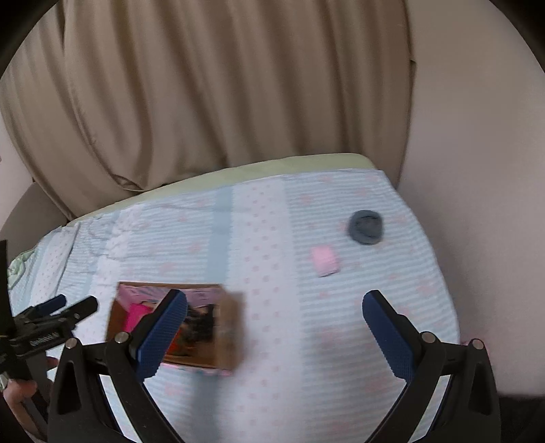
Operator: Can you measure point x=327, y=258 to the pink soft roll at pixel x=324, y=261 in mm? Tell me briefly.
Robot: roughly 10 millimeters
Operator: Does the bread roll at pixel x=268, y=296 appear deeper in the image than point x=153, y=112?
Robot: No bread roll in view, so I can't say.
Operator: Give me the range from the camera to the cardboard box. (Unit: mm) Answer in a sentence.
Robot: I'd estimate 410 millimeters.
